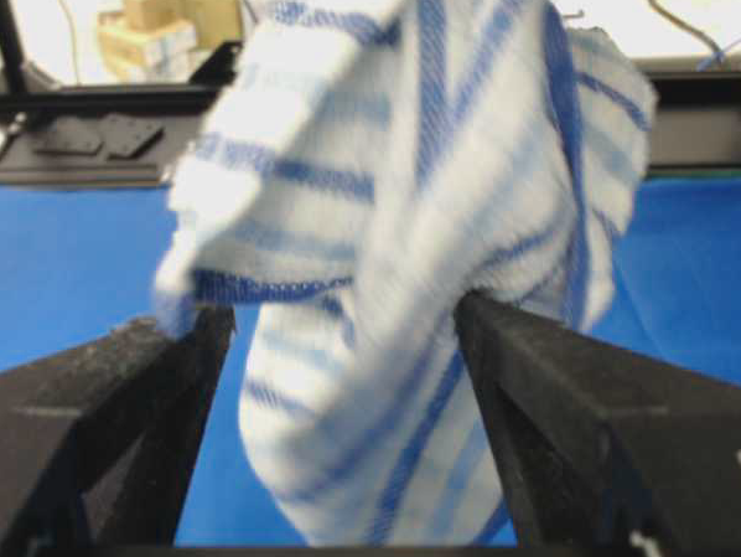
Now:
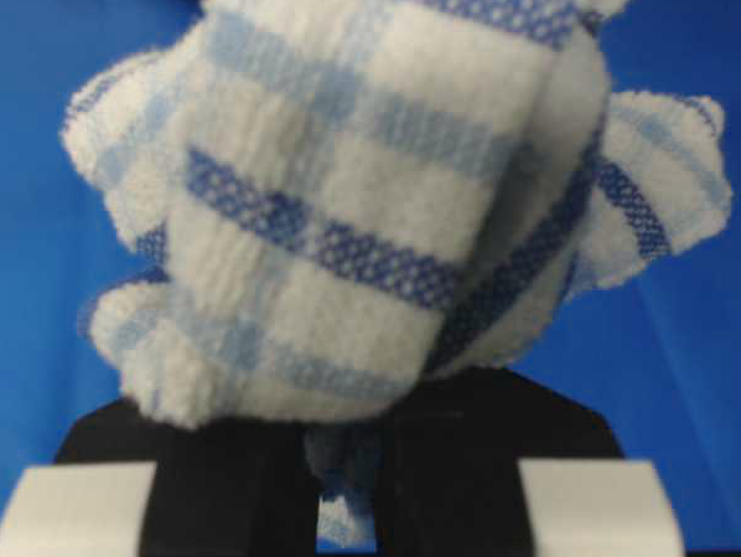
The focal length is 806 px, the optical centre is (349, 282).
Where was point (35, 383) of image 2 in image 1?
out of view
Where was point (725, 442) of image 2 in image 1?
out of view
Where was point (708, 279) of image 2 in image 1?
out of view
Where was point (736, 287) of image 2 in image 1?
out of view
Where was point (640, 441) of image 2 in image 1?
out of view
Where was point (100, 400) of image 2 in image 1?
out of view
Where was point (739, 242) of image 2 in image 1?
out of view
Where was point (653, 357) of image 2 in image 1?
out of view
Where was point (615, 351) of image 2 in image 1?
out of view
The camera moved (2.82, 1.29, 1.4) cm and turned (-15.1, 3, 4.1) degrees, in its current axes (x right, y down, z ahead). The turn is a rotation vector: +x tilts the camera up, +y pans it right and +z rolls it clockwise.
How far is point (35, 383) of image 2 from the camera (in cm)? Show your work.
In image 1: out of view, so can't triangulate
Estimated depth: about 37.1 cm
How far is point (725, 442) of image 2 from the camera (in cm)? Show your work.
In image 1: out of view, so can't triangulate
Estimated depth: about 34.2 cm
